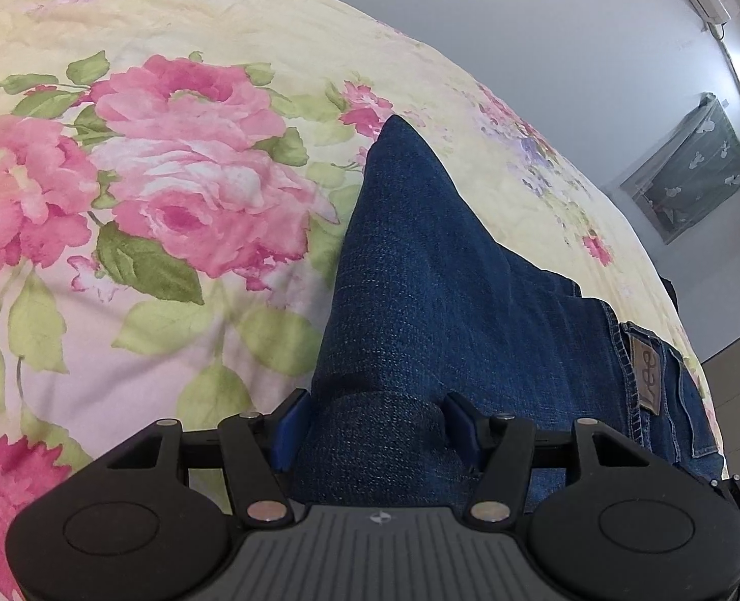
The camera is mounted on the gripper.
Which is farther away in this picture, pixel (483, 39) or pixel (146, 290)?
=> pixel (483, 39)
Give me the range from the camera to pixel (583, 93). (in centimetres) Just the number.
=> 162
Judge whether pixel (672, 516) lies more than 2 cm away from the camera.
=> yep
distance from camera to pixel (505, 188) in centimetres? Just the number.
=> 44
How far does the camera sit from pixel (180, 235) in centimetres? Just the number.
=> 16
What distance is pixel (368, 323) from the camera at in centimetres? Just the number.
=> 15
